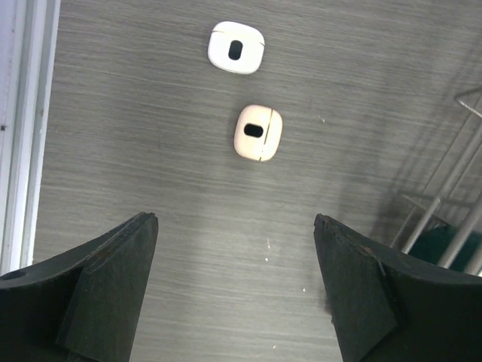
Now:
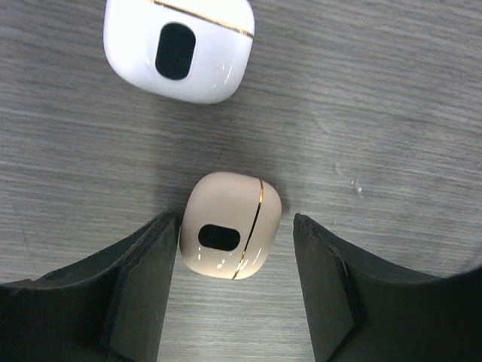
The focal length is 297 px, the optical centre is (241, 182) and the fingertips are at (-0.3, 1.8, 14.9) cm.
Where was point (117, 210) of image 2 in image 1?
[203, 129]
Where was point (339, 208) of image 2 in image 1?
[314, 131]
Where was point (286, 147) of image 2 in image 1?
[283, 98]
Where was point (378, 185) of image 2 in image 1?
[333, 118]
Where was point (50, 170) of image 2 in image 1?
[175, 109]
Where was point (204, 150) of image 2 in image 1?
[244, 99]
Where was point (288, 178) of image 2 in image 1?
[285, 114]
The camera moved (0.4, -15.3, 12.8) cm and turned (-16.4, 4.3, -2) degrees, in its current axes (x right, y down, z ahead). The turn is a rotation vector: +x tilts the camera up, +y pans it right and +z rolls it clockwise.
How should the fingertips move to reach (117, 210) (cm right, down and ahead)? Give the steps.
Same point in image 1: (203, 129)
Lens distortion: small
With the camera's turn undone = (203, 129) rotated by (16.4, -4.3, 2) degrees = (179, 30)
Disparity in y = 30 - 210 = -180 px
Pixels from centre = 30 - 182 = -152 px
Depth = (focal length × move down - pixels from centre × move ahead) / disparity = (297 × (-15.3) - (-152) × 12.8) / (-180) = (-4544.1 - (-1945.6)) / (-180) = -2598.5 / (-180) = 14.4 cm
Right of the camera = (x - centre x) × depth / focal length = (117 - 241) × 14.4 / 297 = -6.0 cm
Down from the camera = (y - centre y) × depth / focal length = (210 - 182) × 14.4 / 297 = 1.4 cm
From the fingertips = (right, down, depth) - fingertips = (-6.0, 1.4, 14.4) - (-0.3, 1.8, 14.9) = (-5.7, -0.4, -0.5) cm
Is that point where the fingertips would close? no
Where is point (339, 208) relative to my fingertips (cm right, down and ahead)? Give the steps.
Same point in image 1: (314, 131)
Lens distortion: small
With the camera's turn undone = (314, 131) rotated by (16.4, -4.3, 2) degrees = (300, 40)
Disparity in y = 40 - 208 = -168 px
Pixels from centre = 40 - 182 = -142 px
Depth = (focal length × move down - pixels from centre × move ahead) / disparity = (297 × (-15.3) - (-142) × 12.8) / (-168) = (-4544.1 - (-1817.6)) / (-168) = -2726.5 / (-168) = 16.2 cm
Right of the camera = (x - centre x) × depth / focal length = (339 - 241) × 16.2 / 297 = 5.3 cm
Down from the camera = (y - centre y) × depth / focal length = (208 - 182) × 16.2 / 297 = 1.4 cm
From the fingertips = (right, down, depth) - fingertips = (5.3, 1.4, 16.2) - (-0.3, 1.8, 14.9) = (5.6, -0.4, 1.3) cm
Is that point where the fingertips would close? no
